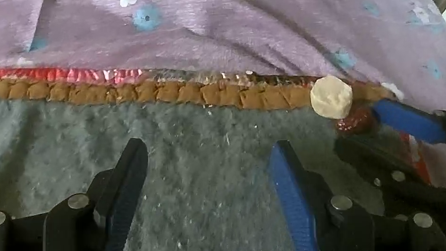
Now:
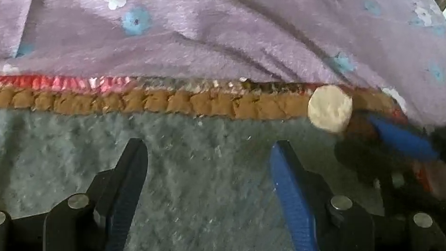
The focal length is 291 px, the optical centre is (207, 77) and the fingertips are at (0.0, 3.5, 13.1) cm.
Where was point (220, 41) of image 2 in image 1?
[227, 37]
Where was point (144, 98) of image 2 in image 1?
[156, 89]
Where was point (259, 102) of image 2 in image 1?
[265, 93]
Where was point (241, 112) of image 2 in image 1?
[248, 102]
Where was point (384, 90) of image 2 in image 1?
[384, 85]
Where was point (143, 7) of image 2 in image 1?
[153, 4]
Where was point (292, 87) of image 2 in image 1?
[295, 79]
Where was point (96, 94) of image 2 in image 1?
[109, 85]
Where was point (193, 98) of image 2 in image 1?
[203, 89]
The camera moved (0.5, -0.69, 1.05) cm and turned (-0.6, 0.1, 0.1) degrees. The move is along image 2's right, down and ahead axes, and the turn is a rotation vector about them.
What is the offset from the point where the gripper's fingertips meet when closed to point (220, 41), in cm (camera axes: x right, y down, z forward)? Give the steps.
In image 1: (227, 37)
Lens distortion: small
With the camera's turn undone = (227, 37) rotated by (0.6, -0.1, -0.1) degrees = (226, 34)
Parallax in y = 34 − 41 = -7 px, too small to triangulate
Estimated depth ≈ 20.4 cm
Right of the camera = (x − centre x) × depth ÷ focal length = (220 − 207) × 20.4 ÷ 291 = 0.9 cm
Down from the camera = (y − centre y) × depth ÷ focal length = (41 − 77) × 20.4 ÷ 291 = -2.5 cm
Offset = (right, down, depth) − fingertips = (0.9, -2.5, 20.4) − (0.0, 3.5, 13.1) = (0.9, -6.0, 7.3) cm
Between the fingers? no
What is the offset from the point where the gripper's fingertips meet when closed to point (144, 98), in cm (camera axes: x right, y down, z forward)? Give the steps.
In image 1: (156, 89)
Lens distortion: small
With the camera's turn undone = (156, 89) rotated by (0.6, -0.1, -0.1) degrees = (156, 86)
Parallax in x = 156 − 144 = 12 px
Pixels from centre = 156 − 207 = -51 px
Depth = (focal length × move right − pixels from centre × move ahead) ÷ parallax = (291 × 0.5 − (-51) × 1.05) ÷ 12 = (145.5 − (-53.55)) ÷ 12 = 199.05 ÷ 12 = 16.6 cm
Right of the camera = (x − centre x) × depth ÷ focal length = (144 − 207) × 16.6 ÷ 291 = -3.6 cm
Down from the camera = (y − centre y) × depth ÷ focal length = (98 − 77) × 16.6 ÷ 291 = 1.2 cm
Offset = (right, down, depth) − fingertips = (-3.6, 1.2, 16.6) − (0.0, 3.5, 13.1) = (-3.6, -2.3, 3.5) cm
Between the fingers? no
